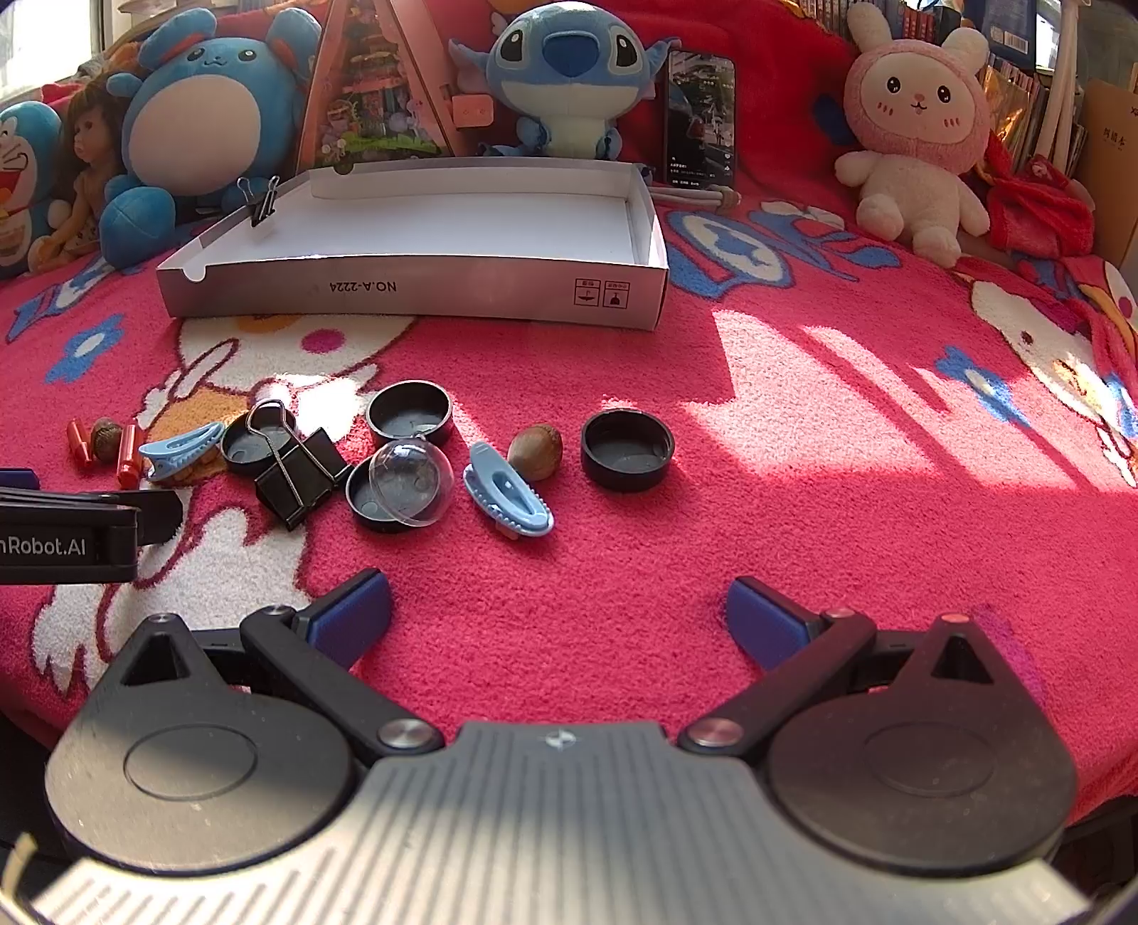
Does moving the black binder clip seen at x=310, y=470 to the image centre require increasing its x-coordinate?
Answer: yes
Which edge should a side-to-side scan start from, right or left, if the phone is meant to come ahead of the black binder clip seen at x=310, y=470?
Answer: right
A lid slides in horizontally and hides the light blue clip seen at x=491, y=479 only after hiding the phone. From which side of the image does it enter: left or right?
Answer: right
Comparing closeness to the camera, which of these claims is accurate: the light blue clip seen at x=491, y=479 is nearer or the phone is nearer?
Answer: the light blue clip is nearer
